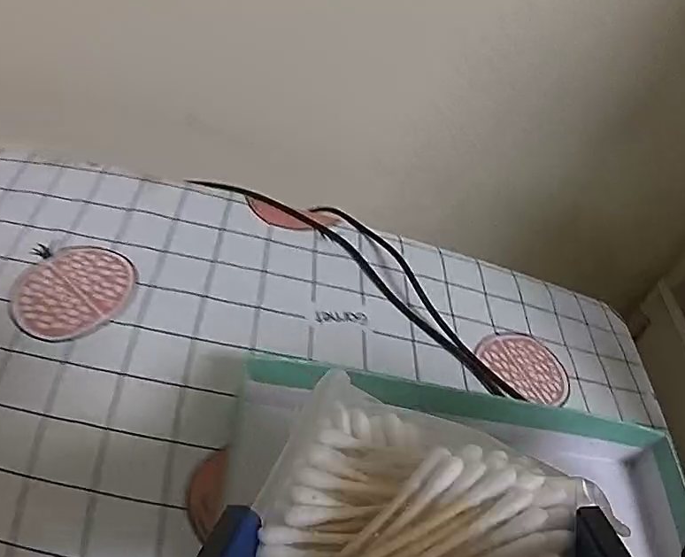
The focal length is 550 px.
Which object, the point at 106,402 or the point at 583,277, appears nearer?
the point at 106,402

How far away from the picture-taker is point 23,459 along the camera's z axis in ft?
0.603

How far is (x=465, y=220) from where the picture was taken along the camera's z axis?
44.8 centimetres

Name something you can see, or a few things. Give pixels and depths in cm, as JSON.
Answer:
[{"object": "shared green-rimmed tray", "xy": [665, 467], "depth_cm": 24.7}, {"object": "cotton swab bag", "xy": [412, 546], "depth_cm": 9.4}]

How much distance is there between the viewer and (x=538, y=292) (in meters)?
0.379

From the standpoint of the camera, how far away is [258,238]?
0.328 metres

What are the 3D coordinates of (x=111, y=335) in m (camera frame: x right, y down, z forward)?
(-0.111, 0.023, 0.243)

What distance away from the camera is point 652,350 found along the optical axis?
0.453 meters

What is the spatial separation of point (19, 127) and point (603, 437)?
18.86 inches

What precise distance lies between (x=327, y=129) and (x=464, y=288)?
0.158 meters

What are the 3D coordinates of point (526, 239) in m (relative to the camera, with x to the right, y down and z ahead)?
(0.158, -0.037, 0.455)

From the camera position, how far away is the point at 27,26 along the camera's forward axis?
332mm

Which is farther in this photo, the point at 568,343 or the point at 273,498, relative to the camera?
the point at 568,343

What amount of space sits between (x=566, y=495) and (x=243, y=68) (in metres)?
0.356

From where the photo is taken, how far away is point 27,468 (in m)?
0.182

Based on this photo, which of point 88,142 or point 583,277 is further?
point 583,277

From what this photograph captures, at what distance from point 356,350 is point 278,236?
9.4 centimetres

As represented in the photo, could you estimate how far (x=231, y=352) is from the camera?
0.257 m
